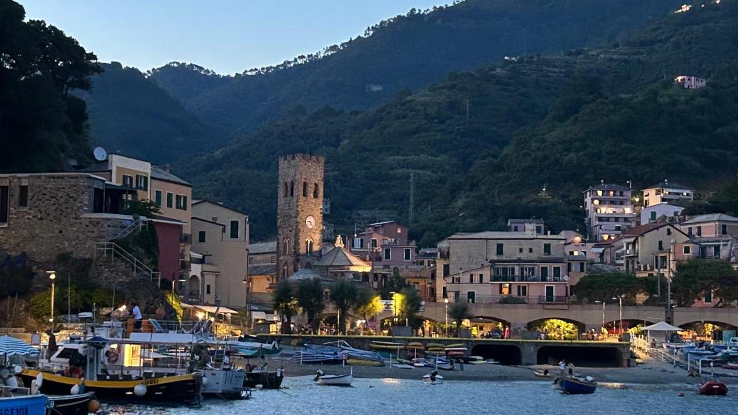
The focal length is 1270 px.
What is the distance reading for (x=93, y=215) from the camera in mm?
60189

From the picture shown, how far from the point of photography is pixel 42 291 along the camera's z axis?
190 ft

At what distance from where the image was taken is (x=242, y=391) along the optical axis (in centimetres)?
5366

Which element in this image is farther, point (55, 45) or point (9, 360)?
point (55, 45)

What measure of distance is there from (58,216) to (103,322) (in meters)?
9.87

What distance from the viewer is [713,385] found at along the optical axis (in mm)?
65592

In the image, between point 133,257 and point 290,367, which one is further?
point 290,367

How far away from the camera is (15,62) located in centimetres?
7223

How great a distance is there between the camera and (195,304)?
7774 centimetres

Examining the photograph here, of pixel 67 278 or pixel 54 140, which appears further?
pixel 54 140

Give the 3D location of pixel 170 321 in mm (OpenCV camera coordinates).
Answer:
(-8773, 5054, 55706)

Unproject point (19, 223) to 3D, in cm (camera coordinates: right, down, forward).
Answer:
(-1689, 77, 6050)

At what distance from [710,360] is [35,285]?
41.6 meters

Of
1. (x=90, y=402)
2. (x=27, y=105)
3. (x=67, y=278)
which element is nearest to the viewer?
(x=90, y=402)

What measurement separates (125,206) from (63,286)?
1029cm

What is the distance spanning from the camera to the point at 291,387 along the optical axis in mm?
63255

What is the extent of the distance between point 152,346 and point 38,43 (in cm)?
3271

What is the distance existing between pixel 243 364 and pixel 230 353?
918 cm

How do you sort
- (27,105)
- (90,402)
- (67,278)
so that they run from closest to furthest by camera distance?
1. (90,402)
2. (67,278)
3. (27,105)

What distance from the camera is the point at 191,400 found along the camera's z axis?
156 feet

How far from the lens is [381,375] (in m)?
73.6

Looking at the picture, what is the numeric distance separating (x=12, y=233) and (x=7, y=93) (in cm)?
1161

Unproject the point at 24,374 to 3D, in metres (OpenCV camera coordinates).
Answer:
(-11.01, 5.35, 40.10)
